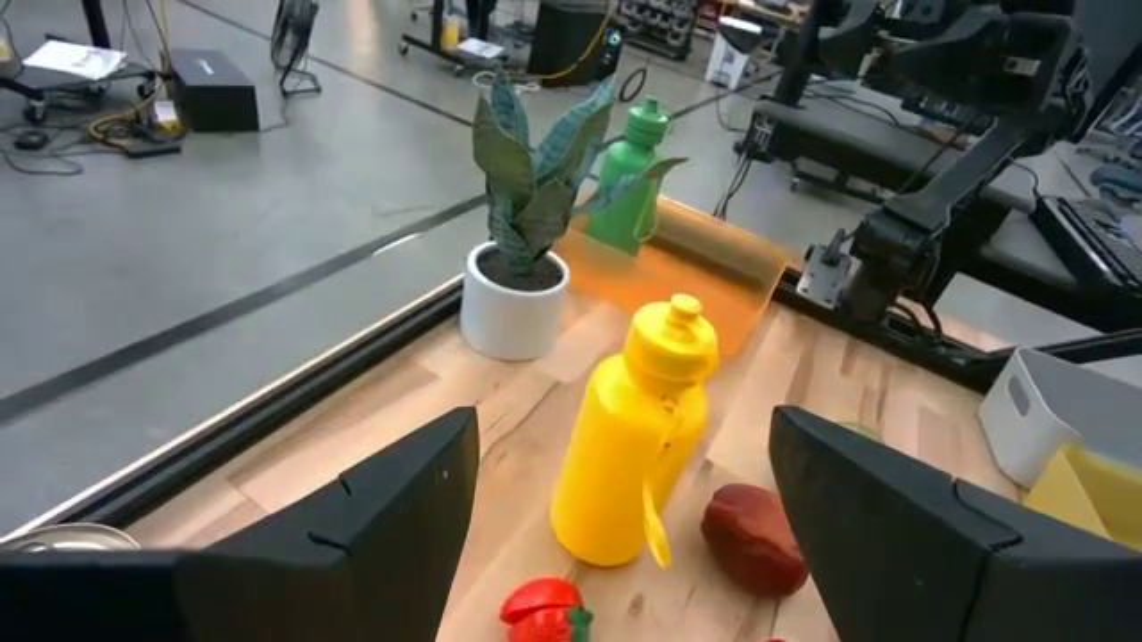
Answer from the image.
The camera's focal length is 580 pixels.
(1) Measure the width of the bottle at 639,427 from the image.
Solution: About 6.9cm
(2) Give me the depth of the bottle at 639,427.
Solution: About 30.8cm
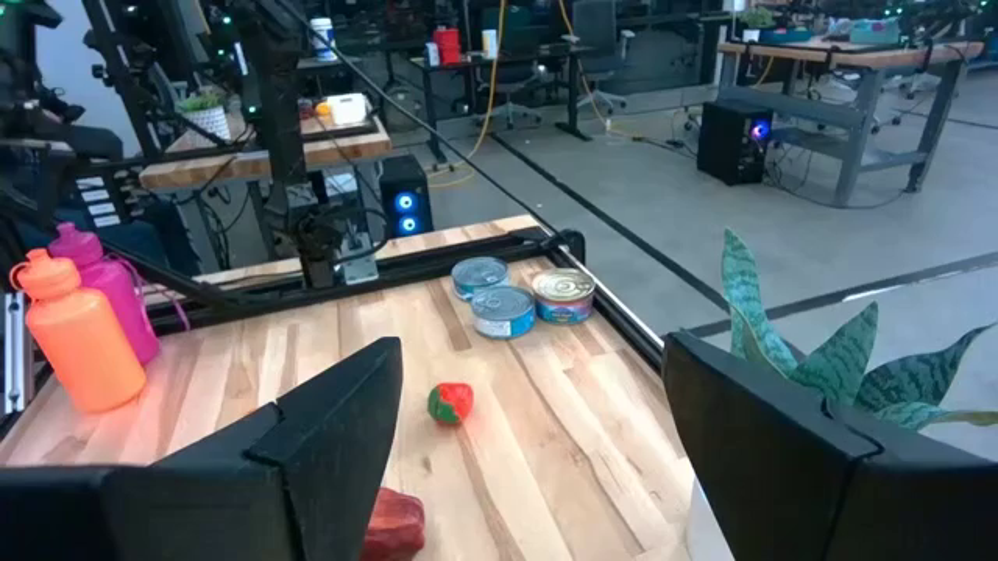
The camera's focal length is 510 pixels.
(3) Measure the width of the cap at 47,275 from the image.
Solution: About 4.9cm
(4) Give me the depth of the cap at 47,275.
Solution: About 53.1cm
